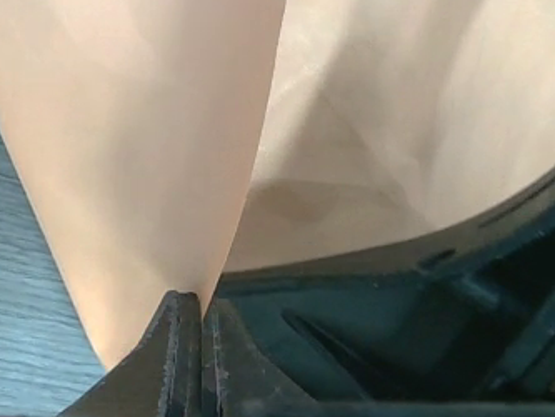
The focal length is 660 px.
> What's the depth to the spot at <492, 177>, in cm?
Roughly 24.2cm.
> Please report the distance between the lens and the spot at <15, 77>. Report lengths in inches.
Roughly 6.7in.
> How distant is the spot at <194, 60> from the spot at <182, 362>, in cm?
Roughly 10.7cm.
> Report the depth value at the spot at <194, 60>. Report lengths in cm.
Roughly 18.6cm.
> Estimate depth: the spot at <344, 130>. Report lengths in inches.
Roughly 8.5in.
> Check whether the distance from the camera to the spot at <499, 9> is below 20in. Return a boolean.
True
